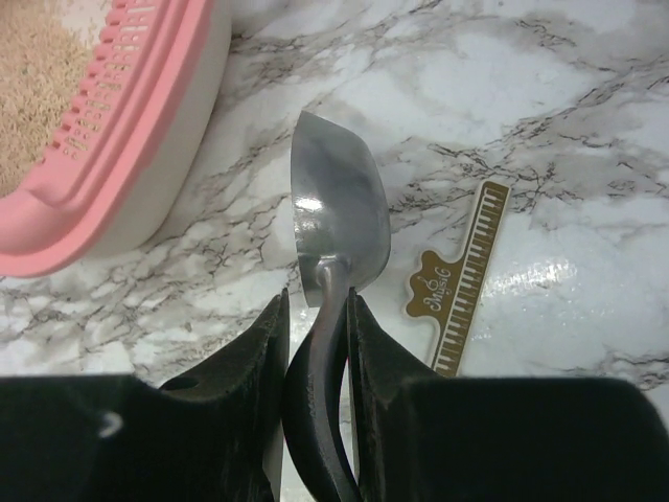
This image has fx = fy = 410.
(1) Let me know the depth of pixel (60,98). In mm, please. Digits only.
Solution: 356
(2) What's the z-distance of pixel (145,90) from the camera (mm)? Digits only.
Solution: 234
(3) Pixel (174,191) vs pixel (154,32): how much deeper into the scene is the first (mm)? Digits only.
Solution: 69
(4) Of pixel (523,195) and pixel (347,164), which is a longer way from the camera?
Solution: pixel (523,195)
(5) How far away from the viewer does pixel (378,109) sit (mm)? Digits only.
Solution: 292
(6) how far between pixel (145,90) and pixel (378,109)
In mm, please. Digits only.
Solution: 151
